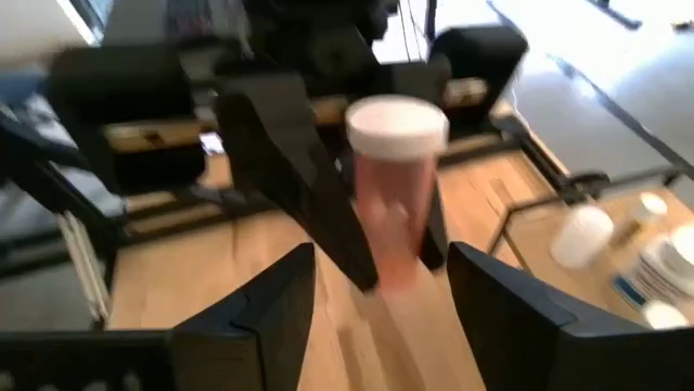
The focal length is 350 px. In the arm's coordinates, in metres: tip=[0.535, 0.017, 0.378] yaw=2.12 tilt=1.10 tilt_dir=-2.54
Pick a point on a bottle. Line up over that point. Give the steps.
Bottle: pixel (396, 206)
Going straight down, the gripper lands at: (387, 257)
Gap right in the picture ≈ 0.003 m
Gap up in the picture ≈ 0.007 m
Picture right, in the arm's axes = (cos(yaw), sin(yaw)) = (cos(2.12), sin(2.12)) = (-0.522, 0.853)
Picture up, in the arm's axes = (-sin(yaw), cos(yaw)) = (-0.853, -0.522)
Move = gap right * picture right + gap up * picture up = 0.003 * (-0.522, 0.853) + 0.007 * (-0.853, -0.522) = (-0.008, -0.001) m
New position = tip + move = (0.535, 0.017) + (-0.008, -0.001) = (0.527, 0.016) m
Distance to move = sqrt((-0.008)^2 + (-0.001)^2) = 0.008 m
Lined up to begin with (within 0.02 m)? 0.008 < 0.02, so yes
